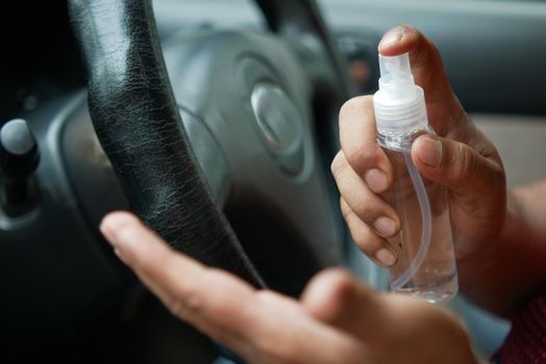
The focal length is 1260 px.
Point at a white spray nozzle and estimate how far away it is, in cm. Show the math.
Position in the image: (398, 98)
Endpoints: (394, 56), (402, 133)
Size in pixels = √((402 - 394)² + (133 - 56)²) = 77 px
Physical size ≈ 3.4 cm
Distance = focal length × physical size / size in pixels = 1260 × 3.4 / 77 = 55.6 cm
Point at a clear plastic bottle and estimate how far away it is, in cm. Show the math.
Position in the image: (413, 188)
Endpoints: (390, 57), (436, 303)
Size in pixels = √((436 - 390)² + (303 - 57)²) = 250 px
Physical size ≈ 12.2 cm
Distance = focal length × physical size / size in pixels = 1260 × 12.2 / 250 = 61.5 cm
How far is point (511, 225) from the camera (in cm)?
67.0
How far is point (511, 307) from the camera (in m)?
0.71
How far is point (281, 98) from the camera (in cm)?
73.3
